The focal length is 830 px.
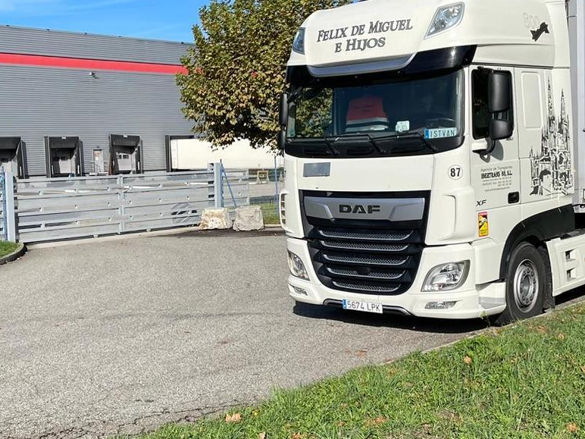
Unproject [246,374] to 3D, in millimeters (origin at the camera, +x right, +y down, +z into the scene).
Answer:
(-402, 1346, 7153)

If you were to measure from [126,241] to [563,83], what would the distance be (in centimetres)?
1312

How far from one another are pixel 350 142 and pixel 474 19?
1.64 meters

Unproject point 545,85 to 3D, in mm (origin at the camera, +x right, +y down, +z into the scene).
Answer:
(2619, -1396, 8858)

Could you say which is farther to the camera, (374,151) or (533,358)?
(374,151)

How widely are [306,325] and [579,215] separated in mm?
3448

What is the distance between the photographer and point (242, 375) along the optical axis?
712 cm

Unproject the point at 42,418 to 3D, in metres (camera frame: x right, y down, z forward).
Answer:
(-1.83, 1.46, 5.92)

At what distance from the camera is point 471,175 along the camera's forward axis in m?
7.87

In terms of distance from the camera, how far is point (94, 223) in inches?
824

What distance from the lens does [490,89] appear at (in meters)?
7.85

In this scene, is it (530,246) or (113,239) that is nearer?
(530,246)

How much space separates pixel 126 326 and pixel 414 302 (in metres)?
3.35

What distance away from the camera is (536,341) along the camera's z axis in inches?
282

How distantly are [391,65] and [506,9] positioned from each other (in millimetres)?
1295

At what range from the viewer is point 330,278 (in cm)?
872

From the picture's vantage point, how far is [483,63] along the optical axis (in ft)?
26.4

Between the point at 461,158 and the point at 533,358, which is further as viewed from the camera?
the point at 461,158

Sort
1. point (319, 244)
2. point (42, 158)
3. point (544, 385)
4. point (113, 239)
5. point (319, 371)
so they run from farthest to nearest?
1. point (42, 158)
2. point (113, 239)
3. point (319, 244)
4. point (319, 371)
5. point (544, 385)

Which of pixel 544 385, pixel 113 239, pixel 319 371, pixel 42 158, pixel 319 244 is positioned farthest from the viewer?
pixel 42 158

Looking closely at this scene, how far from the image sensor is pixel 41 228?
19689 mm

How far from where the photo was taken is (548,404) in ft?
17.6

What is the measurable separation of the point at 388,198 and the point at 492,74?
4.90 ft
